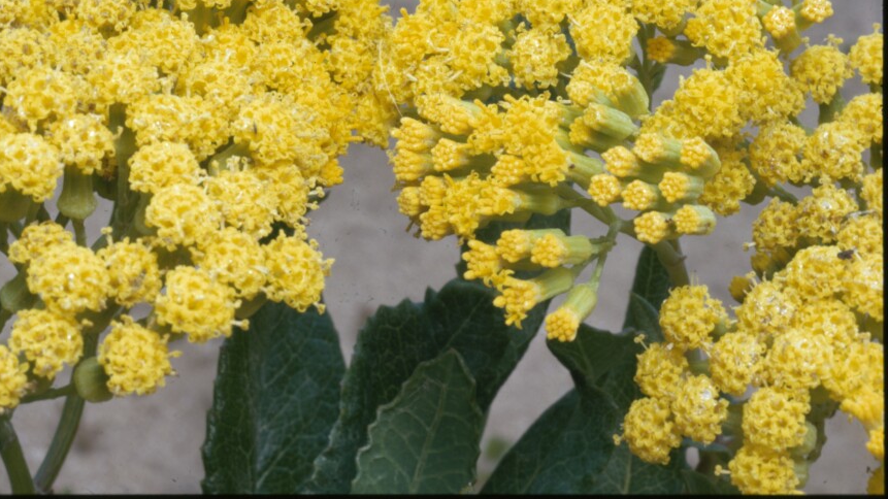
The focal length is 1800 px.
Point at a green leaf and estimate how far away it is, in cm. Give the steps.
Location: (409, 351)
Endpoints: (304, 488), (545, 304)
Apparent size = √((545 − 304)² + (488 − 304)²) = 303 px
Physical size ≈ 4.2 cm
Distance from the camera = focal length × physical size ÷ apparent size = 1800 × 4.2 ÷ 303 = 25.0 cm
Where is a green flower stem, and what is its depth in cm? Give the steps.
Location: (66, 423)
Endpoints: (43, 491), (112, 307)
Apparent size = √((112 − 43)² + (491 − 307)²) = 197 px
Physical size ≈ 2.6 cm
Distance from the camera = focal length × physical size ÷ apparent size = 1800 × 2.6 ÷ 197 = 23.8 cm
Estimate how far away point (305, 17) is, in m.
0.247
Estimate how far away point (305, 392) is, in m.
0.259
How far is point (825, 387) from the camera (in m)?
0.206
